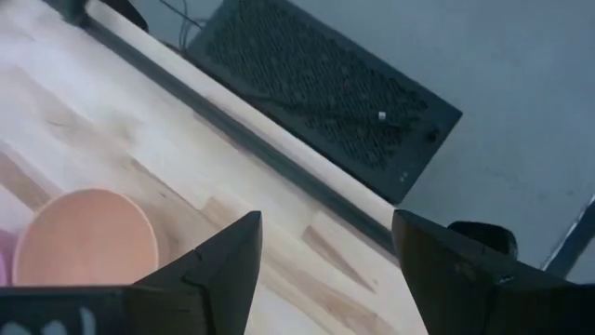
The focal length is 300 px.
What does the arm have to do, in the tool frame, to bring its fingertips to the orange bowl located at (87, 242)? 27.4 centimeters left, then 16.1 centimeters down, then 22.0 centimeters forward.
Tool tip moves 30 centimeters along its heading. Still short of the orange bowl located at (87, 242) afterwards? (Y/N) N.
